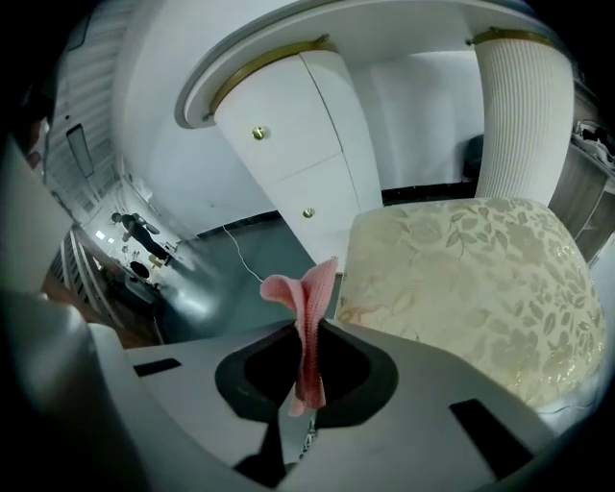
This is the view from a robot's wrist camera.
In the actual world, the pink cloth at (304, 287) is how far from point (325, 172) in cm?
about 29.5 cm
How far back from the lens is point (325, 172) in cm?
about 31.3 cm
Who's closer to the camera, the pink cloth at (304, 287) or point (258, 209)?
the pink cloth at (304, 287)
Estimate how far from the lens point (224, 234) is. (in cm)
about 164.7 cm
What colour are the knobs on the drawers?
The drawer knobs are gold.
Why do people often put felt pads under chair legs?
Felt pads help keep the legs from scratching the floor and make the chair quieter to move.
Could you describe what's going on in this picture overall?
A wide-angle view from a gripper shows it holding a piece of cloth in front of a desk or dressing table with drawers and a fluted, rounded support. A seat with a leafy floral pattern is on the right. On the left, the room stretches back to a person in the distance.
